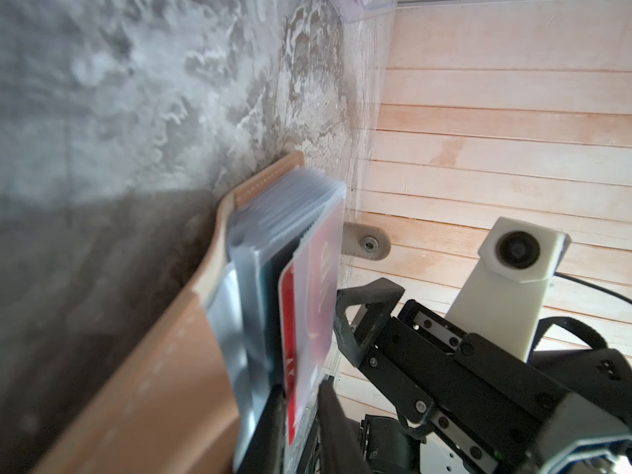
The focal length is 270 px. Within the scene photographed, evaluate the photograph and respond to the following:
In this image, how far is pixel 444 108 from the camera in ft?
2.059

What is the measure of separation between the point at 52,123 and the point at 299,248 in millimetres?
59

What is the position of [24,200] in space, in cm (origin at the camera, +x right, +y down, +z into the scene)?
(-4.1, -0.5, 3.6)

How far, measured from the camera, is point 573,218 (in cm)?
59.8

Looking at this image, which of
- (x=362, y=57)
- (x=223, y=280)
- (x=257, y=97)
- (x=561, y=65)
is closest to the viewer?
(x=223, y=280)

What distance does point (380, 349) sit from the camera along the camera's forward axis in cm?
20.3

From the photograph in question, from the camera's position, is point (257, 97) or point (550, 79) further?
point (550, 79)

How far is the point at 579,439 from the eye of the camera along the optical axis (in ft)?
0.371

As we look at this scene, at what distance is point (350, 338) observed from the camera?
177 mm

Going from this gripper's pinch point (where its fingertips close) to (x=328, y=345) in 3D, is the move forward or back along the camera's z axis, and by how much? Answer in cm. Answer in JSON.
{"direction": "forward", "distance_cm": 4.5}

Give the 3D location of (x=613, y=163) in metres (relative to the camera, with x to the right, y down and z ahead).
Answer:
(0.594, -0.137, 0.572)

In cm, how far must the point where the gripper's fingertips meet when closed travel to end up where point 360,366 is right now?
12.3

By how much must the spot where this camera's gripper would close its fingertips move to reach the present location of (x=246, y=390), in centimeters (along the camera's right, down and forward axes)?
(-1.8, -0.4, -0.4)

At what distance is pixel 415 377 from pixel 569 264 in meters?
0.644

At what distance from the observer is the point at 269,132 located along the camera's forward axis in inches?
4.13

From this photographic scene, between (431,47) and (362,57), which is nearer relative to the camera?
(362,57)

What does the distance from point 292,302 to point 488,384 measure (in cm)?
15.2

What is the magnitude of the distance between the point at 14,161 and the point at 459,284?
750mm

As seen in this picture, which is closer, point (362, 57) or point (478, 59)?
point (362, 57)

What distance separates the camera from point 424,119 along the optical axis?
63.9cm

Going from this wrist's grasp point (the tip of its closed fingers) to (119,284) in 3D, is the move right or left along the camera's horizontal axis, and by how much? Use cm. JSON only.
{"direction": "left", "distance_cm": 3.4}

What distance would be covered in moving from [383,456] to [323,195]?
1.326ft

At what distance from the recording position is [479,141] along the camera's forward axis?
62.0 cm

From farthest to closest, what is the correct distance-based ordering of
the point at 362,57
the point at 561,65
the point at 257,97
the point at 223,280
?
the point at 561,65
the point at 362,57
the point at 257,97
the point at 223,280

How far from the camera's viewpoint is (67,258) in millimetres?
42

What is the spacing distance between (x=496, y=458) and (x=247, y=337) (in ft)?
0.554

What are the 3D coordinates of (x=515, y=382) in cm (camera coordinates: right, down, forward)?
(11.2, 7.7, 15.5)
